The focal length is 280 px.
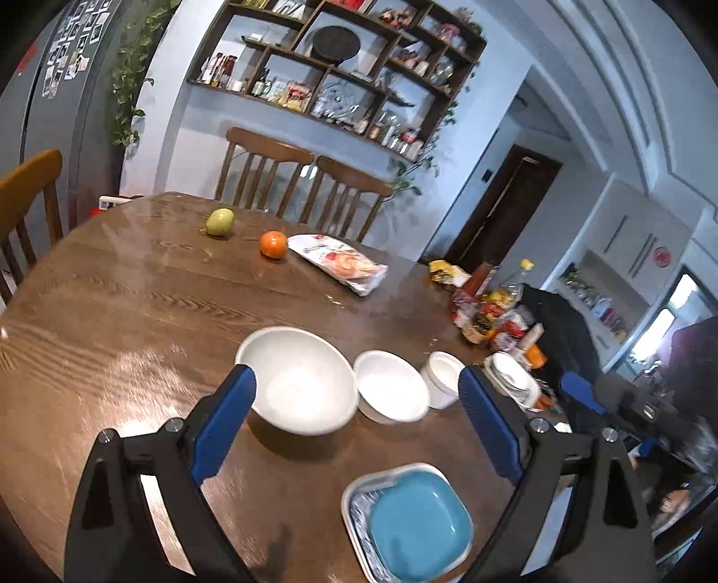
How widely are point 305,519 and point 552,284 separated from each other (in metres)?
3.06

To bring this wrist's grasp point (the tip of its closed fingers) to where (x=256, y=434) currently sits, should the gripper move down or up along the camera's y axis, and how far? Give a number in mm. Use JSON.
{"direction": "down", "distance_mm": 122}

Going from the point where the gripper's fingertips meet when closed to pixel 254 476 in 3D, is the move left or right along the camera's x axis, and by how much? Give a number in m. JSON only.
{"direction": "left", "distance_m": 0.107}

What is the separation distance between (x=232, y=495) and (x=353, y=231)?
153.8 cm

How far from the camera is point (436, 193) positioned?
162.7 cm

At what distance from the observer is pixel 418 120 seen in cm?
133.1

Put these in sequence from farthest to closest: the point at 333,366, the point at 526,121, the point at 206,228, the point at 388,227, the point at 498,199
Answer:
the point at 498,199 → the point at 526,121 → the point at 388,227 → the point at 206,228 → the point at 333,366

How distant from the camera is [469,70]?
1011mm

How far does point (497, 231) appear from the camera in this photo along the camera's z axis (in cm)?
322.3

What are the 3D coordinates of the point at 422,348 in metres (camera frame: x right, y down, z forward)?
(0.129, 0.115, 0.551)

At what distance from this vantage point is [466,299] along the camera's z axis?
2.366 feet

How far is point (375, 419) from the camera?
33.5 cm

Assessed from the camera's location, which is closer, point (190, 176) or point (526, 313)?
point (526, 313)

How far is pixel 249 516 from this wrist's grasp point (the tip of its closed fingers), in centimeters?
21.1

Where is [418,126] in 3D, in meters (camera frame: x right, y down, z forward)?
(0.338, -0.958, 1.350)

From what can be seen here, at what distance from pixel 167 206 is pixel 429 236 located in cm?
164.8

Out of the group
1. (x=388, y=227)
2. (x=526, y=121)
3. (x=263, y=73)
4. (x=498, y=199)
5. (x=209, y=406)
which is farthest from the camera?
(x=498, y=199)

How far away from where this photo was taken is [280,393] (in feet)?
1.01

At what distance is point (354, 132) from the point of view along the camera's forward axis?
1.21m

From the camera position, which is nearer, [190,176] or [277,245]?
[277,245]

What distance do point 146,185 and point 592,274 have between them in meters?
3.72

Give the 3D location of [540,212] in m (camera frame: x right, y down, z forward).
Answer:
(2.071, -0.918, 2.571)

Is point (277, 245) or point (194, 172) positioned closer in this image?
point (277, 245)

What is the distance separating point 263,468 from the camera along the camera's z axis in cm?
23.0

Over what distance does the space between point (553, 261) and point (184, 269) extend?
3002 millimetres

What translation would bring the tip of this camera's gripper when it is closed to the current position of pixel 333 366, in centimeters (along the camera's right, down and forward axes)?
(-3.3, 5.9, 20.8)

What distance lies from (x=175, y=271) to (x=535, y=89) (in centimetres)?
277.3
